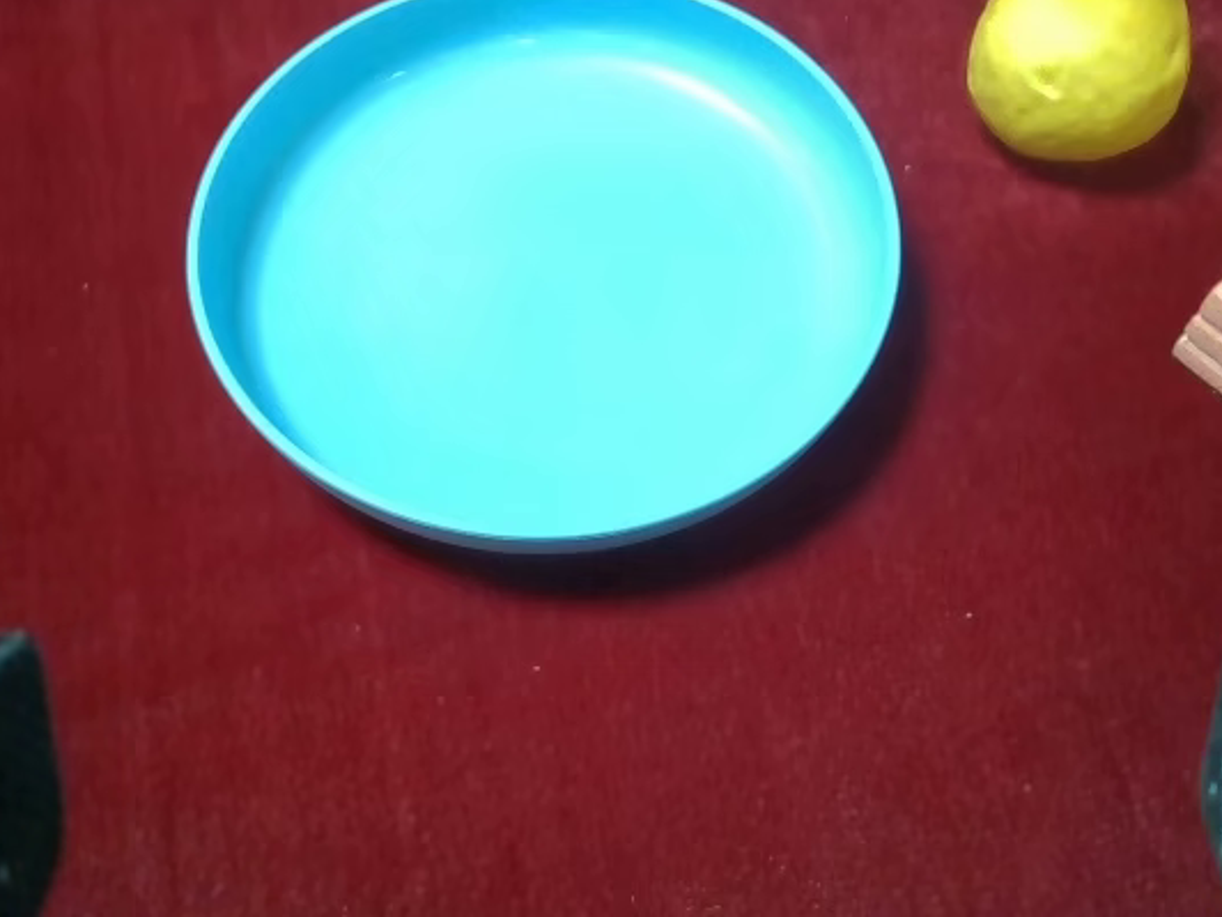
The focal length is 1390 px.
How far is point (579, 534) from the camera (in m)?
0.359
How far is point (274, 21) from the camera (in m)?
0.508
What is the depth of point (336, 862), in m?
0.351
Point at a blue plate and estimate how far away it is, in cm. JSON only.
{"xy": [543, 244], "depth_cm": 44.6}
